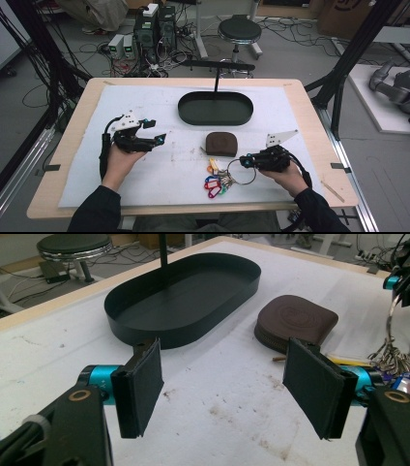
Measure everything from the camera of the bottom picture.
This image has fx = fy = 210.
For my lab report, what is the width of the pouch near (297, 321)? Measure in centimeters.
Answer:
It's about 8.3 cm across.
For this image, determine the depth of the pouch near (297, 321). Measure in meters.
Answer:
0.265 m.
